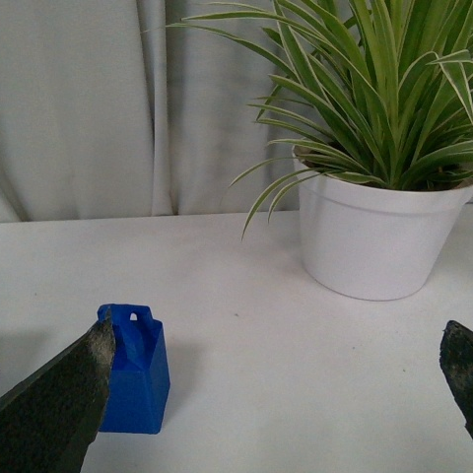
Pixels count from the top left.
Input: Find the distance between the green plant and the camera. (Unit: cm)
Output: 31.2 cm
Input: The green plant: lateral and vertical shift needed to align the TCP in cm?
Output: right 13.9 cm, then up 1.9 cm
